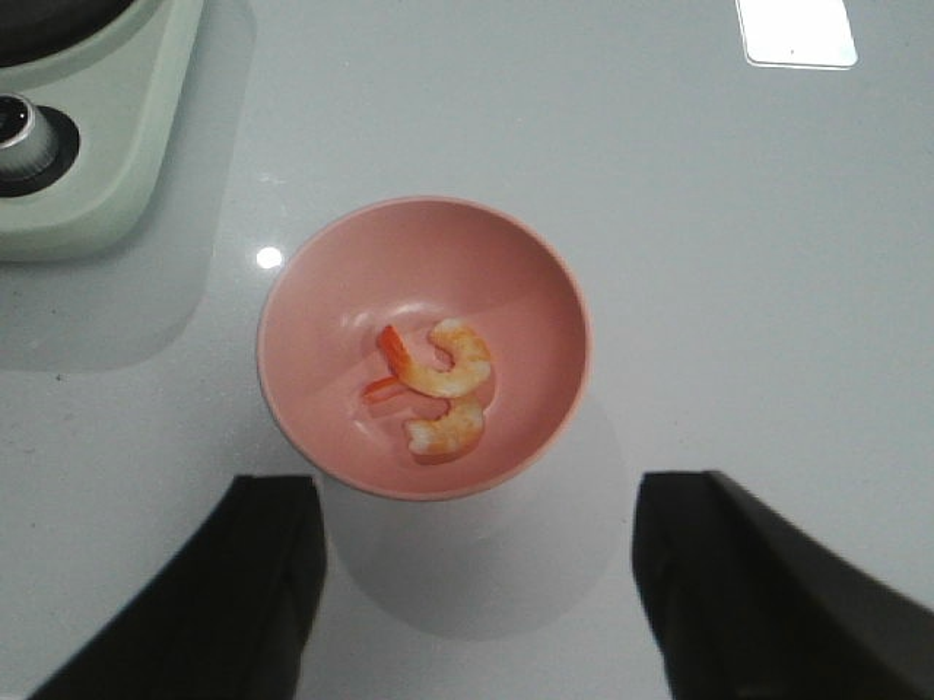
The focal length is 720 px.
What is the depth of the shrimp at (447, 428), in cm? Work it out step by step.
Real span: about 3.7 cm
Endpoints: (408, 448), (482, 412)
Span in the image = sqrt((482 - 408)^2 + (448 - 412)^2) = 82 px
Distance = focal length * real span / span in the image = 720 * 3.7 / 82 = 32.5 cm
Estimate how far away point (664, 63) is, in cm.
43.5
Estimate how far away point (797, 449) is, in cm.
33.4
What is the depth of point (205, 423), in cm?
33.4
